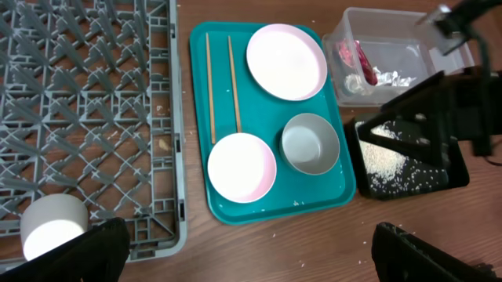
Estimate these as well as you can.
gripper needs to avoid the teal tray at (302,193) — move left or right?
left

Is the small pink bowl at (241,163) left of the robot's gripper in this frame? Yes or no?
yes

